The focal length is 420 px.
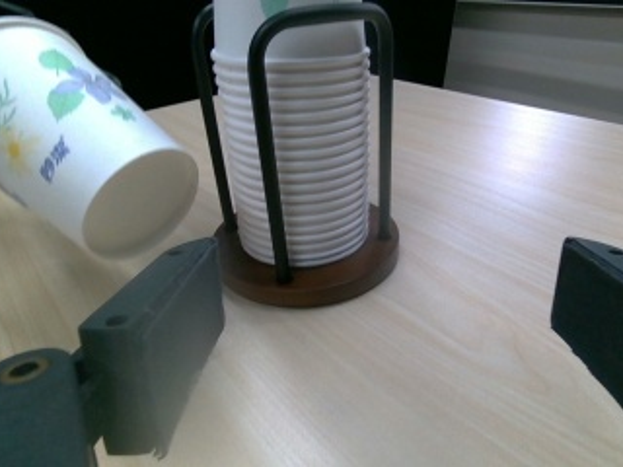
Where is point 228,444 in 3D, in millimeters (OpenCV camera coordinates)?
(-29, 75, 152)

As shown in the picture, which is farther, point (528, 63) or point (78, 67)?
point (528, 63)

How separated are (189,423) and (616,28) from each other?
1585mm

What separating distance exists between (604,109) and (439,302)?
1.49m

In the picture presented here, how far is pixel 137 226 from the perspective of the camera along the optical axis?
0.587 ft

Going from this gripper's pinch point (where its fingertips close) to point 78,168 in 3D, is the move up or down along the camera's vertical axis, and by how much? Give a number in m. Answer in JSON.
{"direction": "up", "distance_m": 0.029}

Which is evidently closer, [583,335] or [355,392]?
[583,335]

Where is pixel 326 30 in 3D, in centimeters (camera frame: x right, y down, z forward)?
(0.6, -8.2, 16.9)

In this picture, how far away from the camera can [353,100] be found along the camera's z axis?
0.19 m

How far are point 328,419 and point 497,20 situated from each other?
1.71m

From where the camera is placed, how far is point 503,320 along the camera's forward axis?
190 millimetres

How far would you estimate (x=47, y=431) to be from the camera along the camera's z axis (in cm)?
5.0

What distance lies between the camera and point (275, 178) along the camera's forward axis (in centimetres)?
18.0

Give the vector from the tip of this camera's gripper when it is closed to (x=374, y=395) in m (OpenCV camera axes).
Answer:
(0.006, 0.057, 0.052)

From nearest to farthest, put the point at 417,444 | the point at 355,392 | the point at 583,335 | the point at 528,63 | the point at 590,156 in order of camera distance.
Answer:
the point at 583,335 < the point at 417,444 < the point at 355,392 < the point at 590,156 < the point at 528,63

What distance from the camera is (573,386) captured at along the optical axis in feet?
0.52

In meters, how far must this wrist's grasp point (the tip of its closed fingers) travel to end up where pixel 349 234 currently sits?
0.11

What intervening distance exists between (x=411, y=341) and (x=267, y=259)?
8.2 centimetres

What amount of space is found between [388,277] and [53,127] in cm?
15.9

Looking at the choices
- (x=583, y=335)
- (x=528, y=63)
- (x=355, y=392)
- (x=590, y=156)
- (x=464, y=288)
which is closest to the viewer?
(x=583, y=335)

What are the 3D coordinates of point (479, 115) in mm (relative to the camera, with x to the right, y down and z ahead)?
(184, -129, 447)

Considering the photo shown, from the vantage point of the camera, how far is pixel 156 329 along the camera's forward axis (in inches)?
2.72

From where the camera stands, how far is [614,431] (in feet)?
0.46

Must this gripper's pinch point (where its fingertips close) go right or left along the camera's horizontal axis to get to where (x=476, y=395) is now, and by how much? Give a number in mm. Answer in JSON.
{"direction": "right", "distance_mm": 45}

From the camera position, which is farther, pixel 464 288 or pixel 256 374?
pixel 464 288

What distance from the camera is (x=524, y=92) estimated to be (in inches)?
58.81

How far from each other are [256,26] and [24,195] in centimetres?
10.6
